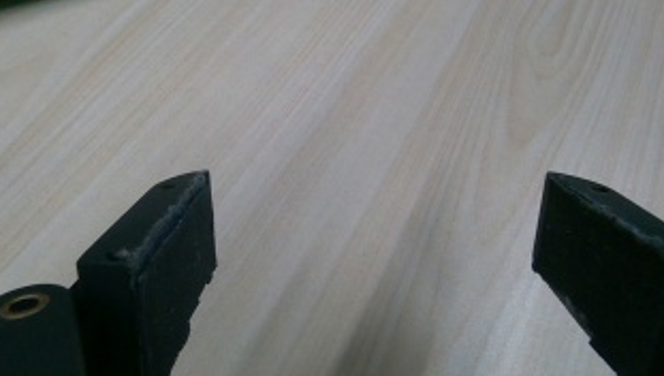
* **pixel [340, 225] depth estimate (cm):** 14.9
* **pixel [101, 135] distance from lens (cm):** 15.6
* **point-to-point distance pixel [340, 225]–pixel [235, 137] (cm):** 4.8
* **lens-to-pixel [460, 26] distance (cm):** 19.6
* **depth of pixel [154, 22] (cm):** 18.2
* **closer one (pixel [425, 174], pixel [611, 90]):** pixel [425, 174]
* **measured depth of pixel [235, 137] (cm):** 16.0
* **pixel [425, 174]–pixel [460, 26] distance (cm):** 7.7
